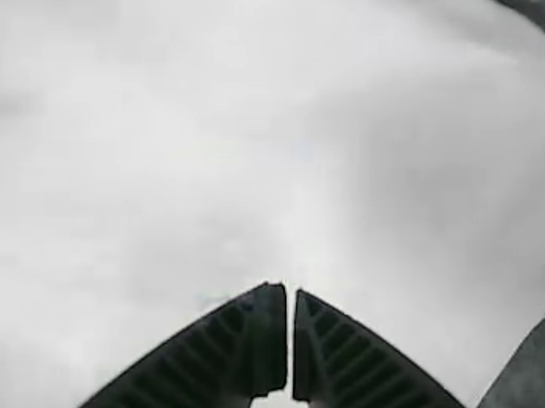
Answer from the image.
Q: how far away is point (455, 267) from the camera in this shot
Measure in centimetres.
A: 19.1 centimetres
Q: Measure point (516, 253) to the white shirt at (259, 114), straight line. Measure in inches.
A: 3.2 inches
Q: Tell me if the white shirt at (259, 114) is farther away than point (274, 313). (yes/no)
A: yes
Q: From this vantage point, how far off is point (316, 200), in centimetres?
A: 18.4 centimetres
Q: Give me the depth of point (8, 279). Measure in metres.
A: 0.179 metres
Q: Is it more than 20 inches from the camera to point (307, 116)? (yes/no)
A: no
